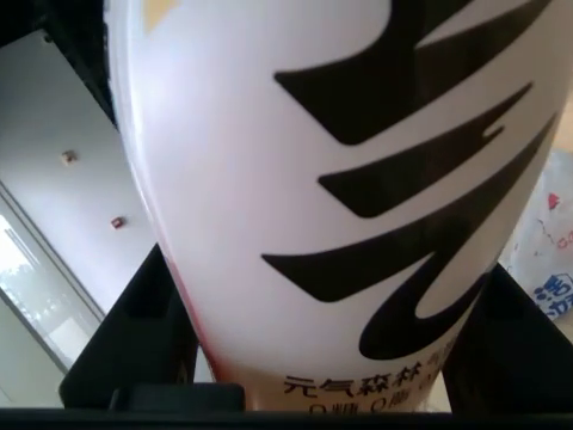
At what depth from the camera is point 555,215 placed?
0.346 meters

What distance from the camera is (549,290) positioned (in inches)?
13.25

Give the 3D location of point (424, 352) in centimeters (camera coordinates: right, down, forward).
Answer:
(2.6, 2.6, 7.4)

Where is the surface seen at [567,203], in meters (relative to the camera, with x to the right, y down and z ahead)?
(0.254, -0.010, 0.350)

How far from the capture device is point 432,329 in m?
0.070

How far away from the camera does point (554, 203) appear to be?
350 mm

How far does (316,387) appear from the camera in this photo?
0.076 m

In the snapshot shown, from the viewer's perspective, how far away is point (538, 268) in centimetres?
33.6

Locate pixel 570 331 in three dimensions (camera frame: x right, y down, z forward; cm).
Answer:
(24.4, 10.0, 33.3)

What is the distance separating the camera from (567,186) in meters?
0.356

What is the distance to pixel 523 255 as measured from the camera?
0.335m

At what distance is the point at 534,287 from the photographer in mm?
337
